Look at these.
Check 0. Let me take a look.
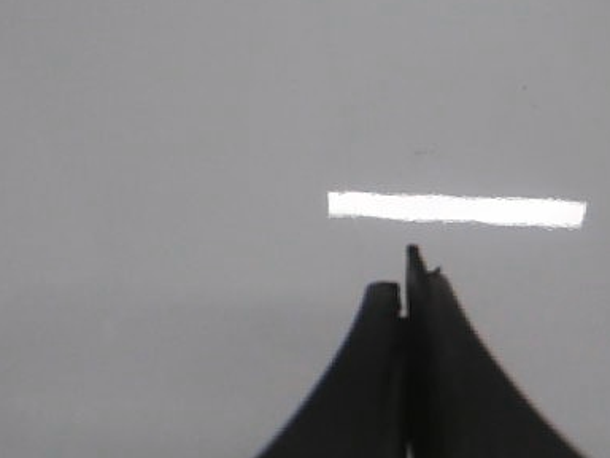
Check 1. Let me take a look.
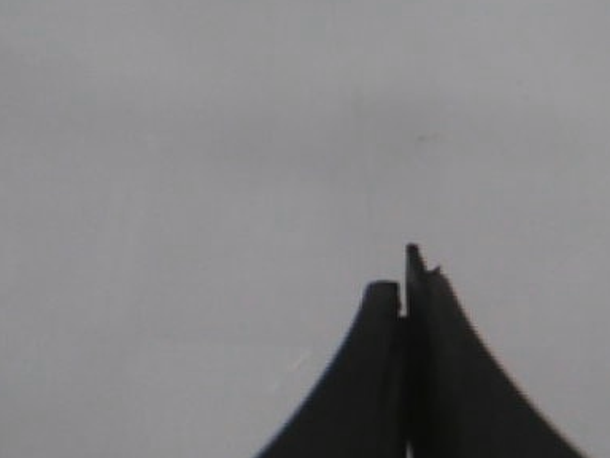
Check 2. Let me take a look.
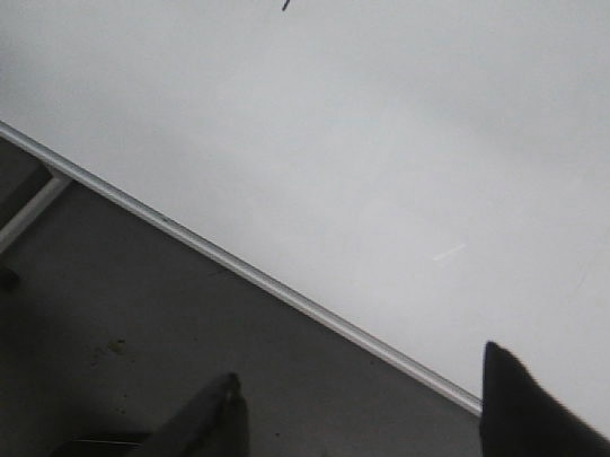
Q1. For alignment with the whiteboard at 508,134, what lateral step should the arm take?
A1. Best guess: 9.3 centimeters right.

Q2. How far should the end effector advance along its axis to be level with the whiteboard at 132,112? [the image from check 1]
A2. Something like 26.4 centimeters.

